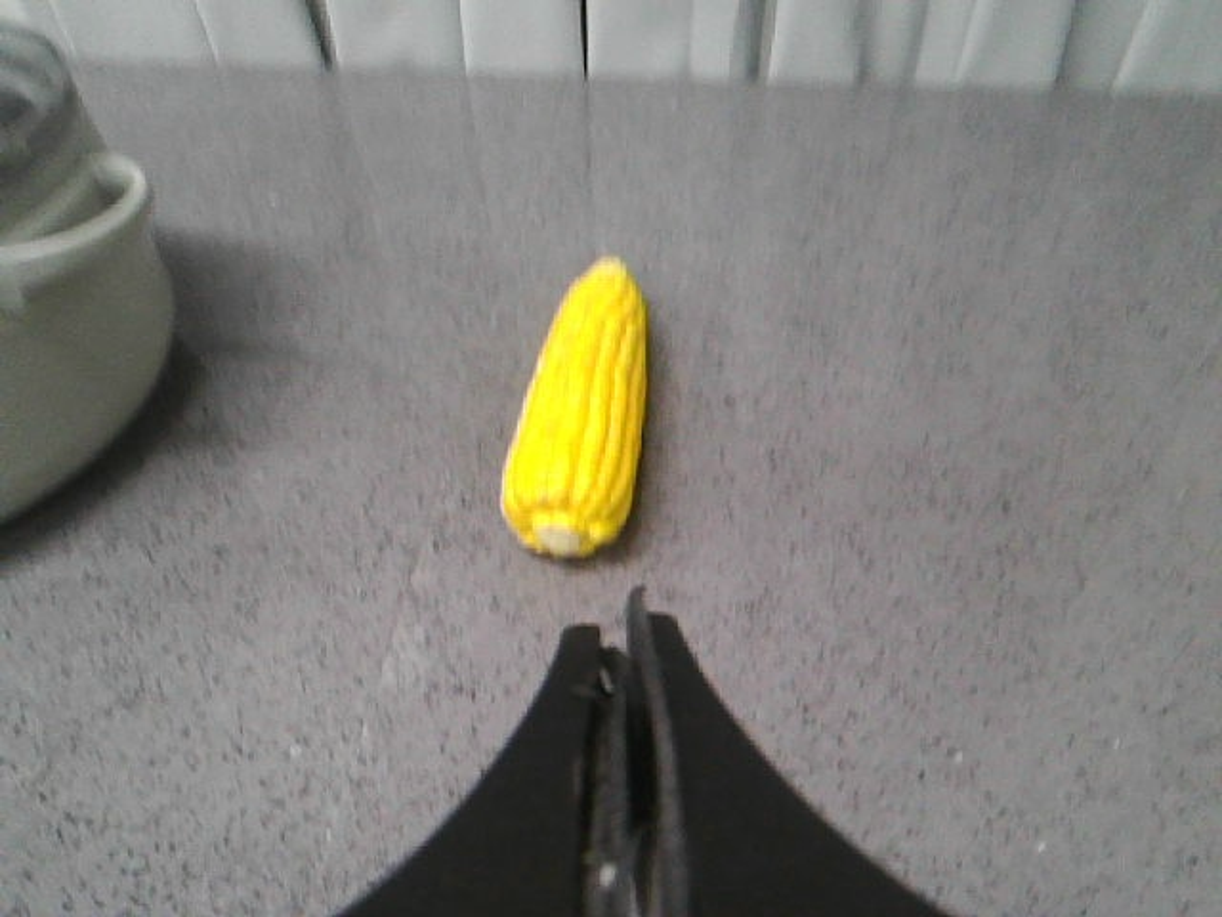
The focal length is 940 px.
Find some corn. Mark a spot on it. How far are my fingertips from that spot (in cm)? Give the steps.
Where the fingertips would meet: at (628, 694), depth ~ 11.7 cm
Corn: at (575, 449), depth ~ 35.9 cm
Ahead = object depth - fingertip depth = 35.9 - 11.7 = 24.2 cm
Right of the fingertips ~ -1.4 cm
Down from the fingertips ~ -2.7 cm
Distance = sqrt(ahead**2 + right**2 + down**2) = sqrt(24.2**2 + (-1.4)**2 + (-2.7)**2) = 24.4 cm
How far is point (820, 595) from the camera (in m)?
0.36
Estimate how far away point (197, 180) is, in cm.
59.7
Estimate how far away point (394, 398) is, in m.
0.45
